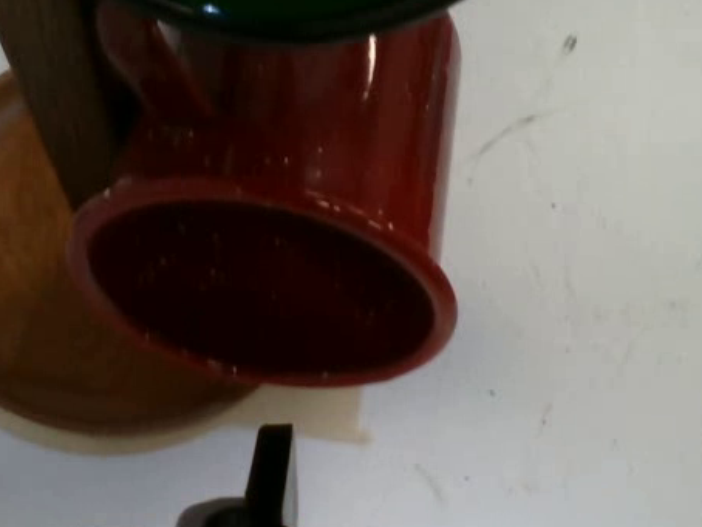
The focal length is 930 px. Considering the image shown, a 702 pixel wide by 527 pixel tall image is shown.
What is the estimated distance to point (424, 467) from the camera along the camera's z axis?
30.8 centimetres

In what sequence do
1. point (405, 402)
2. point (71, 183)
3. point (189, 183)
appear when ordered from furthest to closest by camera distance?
point (405, 402), point (71, 183), point (189, 183)

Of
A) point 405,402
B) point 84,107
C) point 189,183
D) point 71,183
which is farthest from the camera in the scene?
point 405,402

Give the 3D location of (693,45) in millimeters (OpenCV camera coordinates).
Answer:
(136, -87, 382)

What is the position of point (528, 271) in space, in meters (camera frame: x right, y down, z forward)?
(0.064, 0.003, 0.339)

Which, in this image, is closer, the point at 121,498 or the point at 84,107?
the point at 84,107

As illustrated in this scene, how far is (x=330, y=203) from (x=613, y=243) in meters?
0.17

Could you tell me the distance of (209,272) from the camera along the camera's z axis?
0.934 feet

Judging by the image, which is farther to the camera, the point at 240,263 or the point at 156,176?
the point at 240,263

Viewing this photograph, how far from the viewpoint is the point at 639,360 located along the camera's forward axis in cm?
32.6

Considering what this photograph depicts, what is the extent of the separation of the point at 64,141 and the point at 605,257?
194 mm

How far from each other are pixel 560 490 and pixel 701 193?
127mm

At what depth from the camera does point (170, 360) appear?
1.020ft

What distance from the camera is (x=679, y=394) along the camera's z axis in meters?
0.32

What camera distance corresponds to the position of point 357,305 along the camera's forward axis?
0.912ft

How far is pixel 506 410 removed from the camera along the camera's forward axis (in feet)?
1.04

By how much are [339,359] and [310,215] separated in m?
0.08

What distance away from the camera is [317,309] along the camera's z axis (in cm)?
28.2

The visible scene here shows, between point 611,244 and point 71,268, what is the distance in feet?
0.65

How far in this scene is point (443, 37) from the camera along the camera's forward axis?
25.8 centimetres

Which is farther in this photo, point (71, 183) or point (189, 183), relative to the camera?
point (71, 183)

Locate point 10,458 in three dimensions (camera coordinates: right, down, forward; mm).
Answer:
(-112, 64, 304)

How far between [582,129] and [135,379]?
7.56 inches
